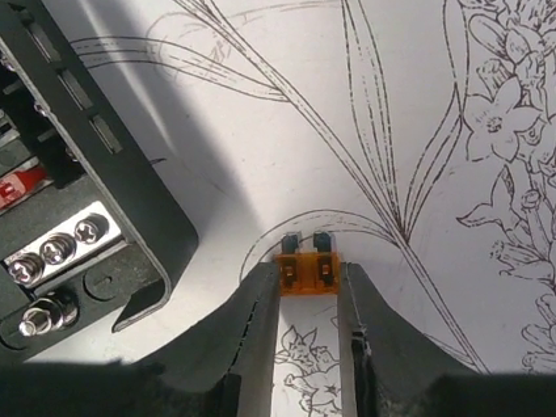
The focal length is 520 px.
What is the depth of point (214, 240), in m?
0.15
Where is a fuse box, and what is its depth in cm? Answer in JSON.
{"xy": [37, 226], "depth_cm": 12.2}
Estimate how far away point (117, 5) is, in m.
0.13
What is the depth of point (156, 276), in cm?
13.8
